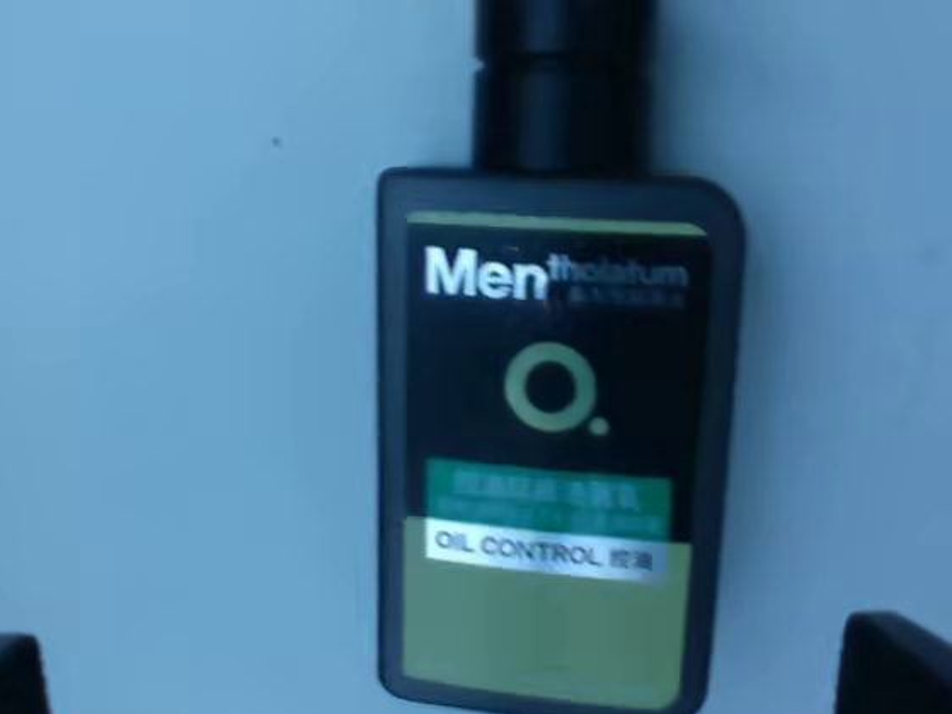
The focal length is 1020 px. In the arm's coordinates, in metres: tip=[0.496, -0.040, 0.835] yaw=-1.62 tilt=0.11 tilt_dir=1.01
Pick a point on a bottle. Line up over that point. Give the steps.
Bottle: at (554, 443)
Going straight down, the gripper lands at: (463, 468)
Error right in the image ~ 0.016 m
Error up in the image ~ 0.006 m
Image right, in the arm's axes = (cos(yaw), sin(yaw)) = (cos(-1.62), sin(-1.62)) = (-0.049, -0.999)
Image up, in the arm's axes = (-sin(yaw), cos(yaw)) = (0.999, -0.049)
Move = error right * image right + error up * image up = 0.016 * (-0.049, -0.999) + 0.006 * (0.999, -0.049) = (0.005, -0.016) m
Target = tip + move = (0.496, -0.040) + (0.005, -0.016) = (0.501, -0.056) m
Length of the move = sqrt(0.005**2 + (-0.016)**2) = 0.017 m
Lined up before moving (within 0.02 m)? 0.017 < 0.02, so yes
